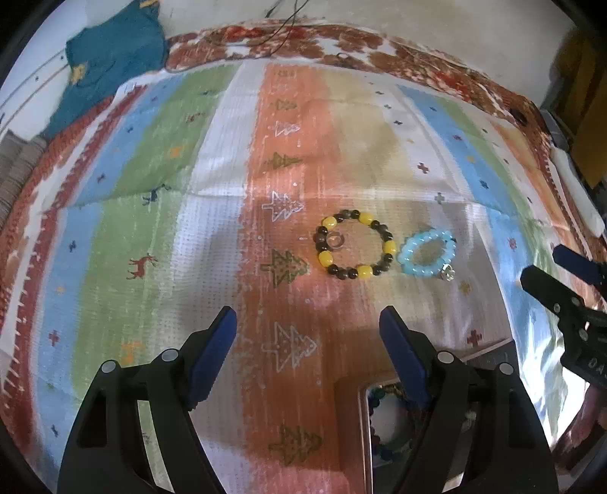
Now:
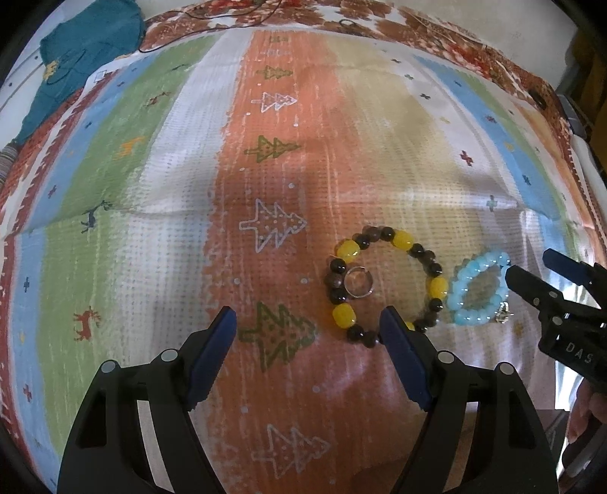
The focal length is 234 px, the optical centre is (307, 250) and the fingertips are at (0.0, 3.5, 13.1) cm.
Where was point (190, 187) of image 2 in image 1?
[229, 181]
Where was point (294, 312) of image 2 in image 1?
[295, 255]
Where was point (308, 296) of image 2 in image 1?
[303, 247]
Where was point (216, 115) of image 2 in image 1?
[243, 135]
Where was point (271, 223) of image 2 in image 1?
[282, 205]
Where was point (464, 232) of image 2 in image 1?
[413, 216]
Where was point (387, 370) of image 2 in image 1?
[355, 297]
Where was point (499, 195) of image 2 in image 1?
[448, 193]
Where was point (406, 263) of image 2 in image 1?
[368, 233]
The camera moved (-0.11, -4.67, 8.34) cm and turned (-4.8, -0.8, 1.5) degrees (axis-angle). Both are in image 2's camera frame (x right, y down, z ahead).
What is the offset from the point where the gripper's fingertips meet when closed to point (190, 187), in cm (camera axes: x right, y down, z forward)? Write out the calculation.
Same point in image 1: (229, 181)
Lens distortion: too large to triangulate
Depth by eye: about 14.3 cm
Right of the camera: about -8.1 cm
Down from the camera: about -4.3 cm
Offset = (right, down, depth) - fingertips = (-8.1, -4.3, 14.3) - (0.0, 3.5, 13.1) = (-8.1, -7.8, 1.2) cm
If I closed now, would that point be between the fingertips? no
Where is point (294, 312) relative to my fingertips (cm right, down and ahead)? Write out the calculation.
Same point in image 1: (295, 255)
Lens distortion: small
Without the rotation = (295, 255) rotated by (4.8, 0.8, -1.5) degrees = (298, 236)
Disparity in y = 236 - 312 = -76 px
Pixels from centre = 236 - 250 = -14 px
Depth = (focal length * move down - pixels from centre * move ahead) / disparity = (234 * (-4.67) - (-14) * 8.34) / (-76) = (-1092.78 - (-116.76)) / (-76) = -976.02 / (-76) = 12.8 cm
Right of the camera = (x - centre x) * depth / focal length = (294 - 307) * 12.8 / 234 = -0.7 cm
Down from the camera = (y - centre y) * depth / focal length = (312 - 250) * 12.8 / 234 = 3.4 cm
Offset = (right, down, depth) - fingertips = (-0.7, 3.4, 12.8) - (0.0, 3.5, 13.1) = (-0.7, -0.1, -0.3) cm
If I closed now, would that point be between the fingertips? yes
